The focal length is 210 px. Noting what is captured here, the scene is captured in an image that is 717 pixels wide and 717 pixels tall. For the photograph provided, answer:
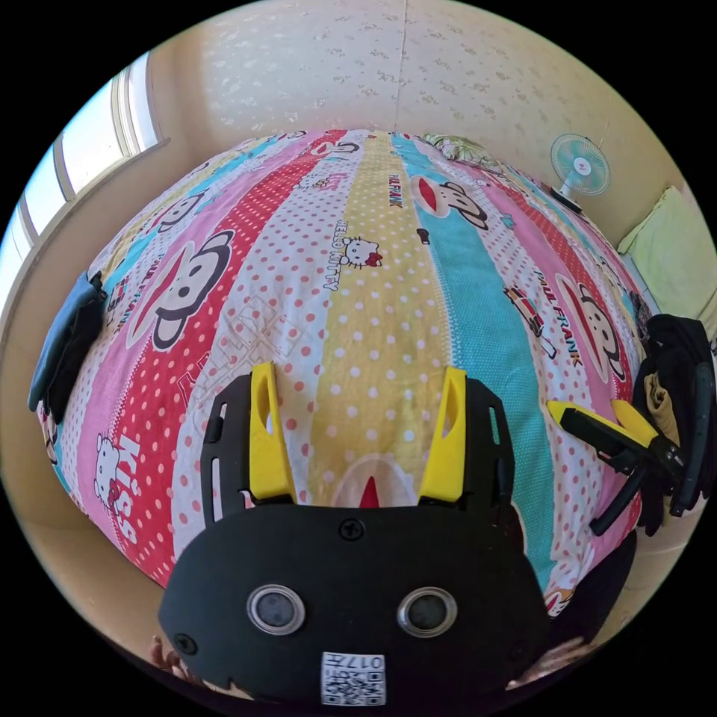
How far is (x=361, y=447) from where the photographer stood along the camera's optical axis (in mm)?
169

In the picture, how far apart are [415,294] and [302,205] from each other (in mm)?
293

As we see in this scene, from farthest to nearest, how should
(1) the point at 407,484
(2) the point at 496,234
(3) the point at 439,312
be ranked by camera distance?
(2) the point at 496,234, (3) the point at 439,312, (1) the point at 407,484

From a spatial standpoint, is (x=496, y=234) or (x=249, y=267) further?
(x=496, y=234)

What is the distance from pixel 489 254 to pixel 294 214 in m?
0.36

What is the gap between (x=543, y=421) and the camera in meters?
0.19

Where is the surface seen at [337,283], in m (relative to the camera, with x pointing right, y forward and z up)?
(-0.030, 0.238, 0.098)

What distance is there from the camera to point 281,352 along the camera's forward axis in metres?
0.20

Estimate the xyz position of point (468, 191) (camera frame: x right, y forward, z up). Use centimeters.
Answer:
(31.4, 44.5, 51.5)

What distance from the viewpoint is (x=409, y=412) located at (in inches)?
7.29

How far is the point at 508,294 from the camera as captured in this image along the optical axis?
27.4 centimetres

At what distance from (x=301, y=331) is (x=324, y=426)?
97mm

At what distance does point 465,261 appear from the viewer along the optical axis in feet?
0.95

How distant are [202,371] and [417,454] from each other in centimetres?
22.7

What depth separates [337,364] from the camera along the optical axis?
19.7 centimetres

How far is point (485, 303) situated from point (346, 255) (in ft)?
0.66

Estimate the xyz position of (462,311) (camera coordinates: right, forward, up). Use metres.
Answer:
(0.127, 0.244, 0.069)

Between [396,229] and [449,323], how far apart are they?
0.19 meters

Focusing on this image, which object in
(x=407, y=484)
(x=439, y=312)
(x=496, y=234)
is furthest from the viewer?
(x=496, y=234)

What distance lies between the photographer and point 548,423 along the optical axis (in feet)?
0.64

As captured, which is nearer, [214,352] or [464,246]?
[214,352]

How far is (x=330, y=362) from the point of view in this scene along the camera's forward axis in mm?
197

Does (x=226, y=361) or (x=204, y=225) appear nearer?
(x=226, y=361)
